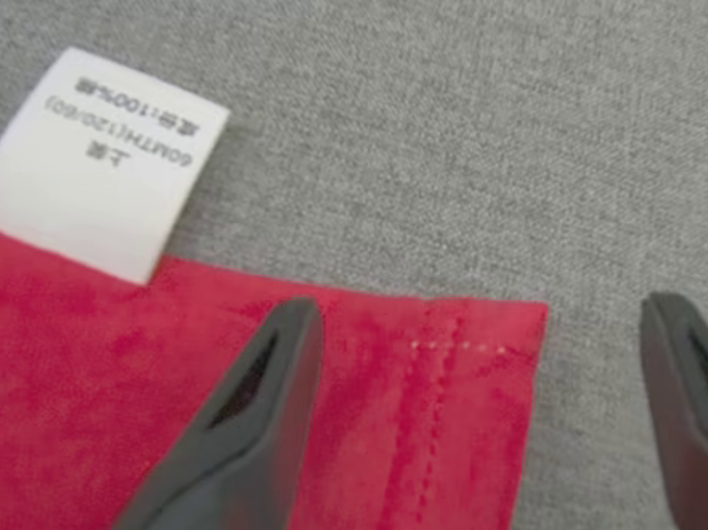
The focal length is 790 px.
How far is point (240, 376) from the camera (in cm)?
8.7
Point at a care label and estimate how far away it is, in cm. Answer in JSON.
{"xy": [97, 163], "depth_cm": 11.1}
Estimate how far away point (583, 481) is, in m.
0.119
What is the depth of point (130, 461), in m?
0.100
